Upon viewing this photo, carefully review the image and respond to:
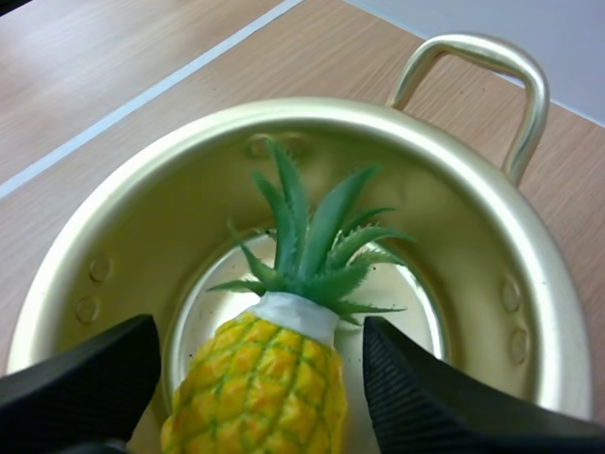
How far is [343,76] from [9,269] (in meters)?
0.239

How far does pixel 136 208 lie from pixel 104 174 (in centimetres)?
12.2

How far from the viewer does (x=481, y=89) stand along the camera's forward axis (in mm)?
234

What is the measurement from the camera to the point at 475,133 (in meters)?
0.218

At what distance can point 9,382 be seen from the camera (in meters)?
0.070

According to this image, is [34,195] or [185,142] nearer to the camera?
[185,142]

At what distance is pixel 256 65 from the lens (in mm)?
275

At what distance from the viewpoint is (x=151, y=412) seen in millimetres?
148

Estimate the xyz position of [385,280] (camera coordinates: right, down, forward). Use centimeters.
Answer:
(3.9, 2.5, 17.7)

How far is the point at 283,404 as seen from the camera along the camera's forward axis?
0.091 meters

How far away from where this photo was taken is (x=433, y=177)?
5.18 inches

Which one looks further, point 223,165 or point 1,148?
point 1,148

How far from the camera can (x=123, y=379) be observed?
0.308ft

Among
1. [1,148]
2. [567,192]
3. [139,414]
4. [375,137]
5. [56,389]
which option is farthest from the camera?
[1,148]

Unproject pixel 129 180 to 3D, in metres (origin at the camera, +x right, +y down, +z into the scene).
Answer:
(-0.065, -0.018, 0.141)

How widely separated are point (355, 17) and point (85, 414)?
30.2cm

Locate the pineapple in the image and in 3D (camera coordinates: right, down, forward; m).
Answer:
(253, 385), at (-0.012, 0.039, 0.092)

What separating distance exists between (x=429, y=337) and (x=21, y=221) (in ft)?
0.806

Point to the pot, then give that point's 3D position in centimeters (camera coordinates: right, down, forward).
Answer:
(532,314), at (6.2, 2.3, 9.9)
